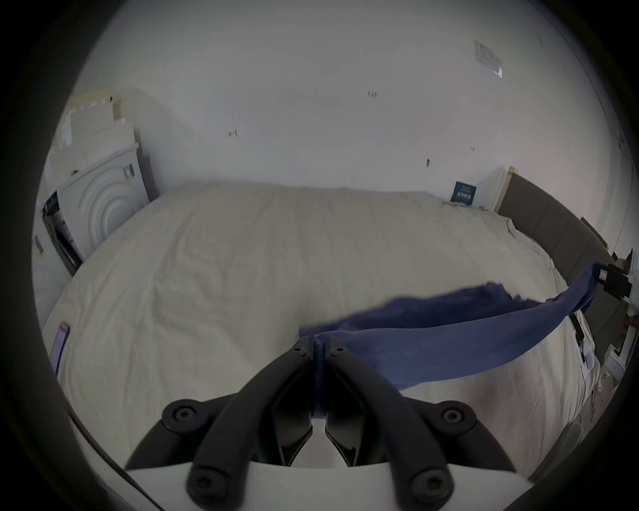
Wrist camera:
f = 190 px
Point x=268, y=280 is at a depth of 36.2 cm.
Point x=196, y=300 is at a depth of 30.5 cm.
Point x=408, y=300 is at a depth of 33.1 cm.
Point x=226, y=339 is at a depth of 25.9 cm.
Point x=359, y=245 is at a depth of 47.1 cm.
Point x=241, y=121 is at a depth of 69.2 cm.
